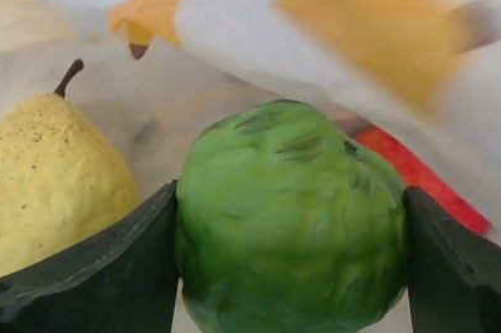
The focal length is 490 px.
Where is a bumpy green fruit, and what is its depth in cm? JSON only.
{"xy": [292, 245], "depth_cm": 11.3}
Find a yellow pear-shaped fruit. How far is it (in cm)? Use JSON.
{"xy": [43, 181], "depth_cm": 17.2}
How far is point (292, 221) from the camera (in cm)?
11.4
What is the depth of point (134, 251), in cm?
9.8
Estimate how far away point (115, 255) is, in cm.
9.2
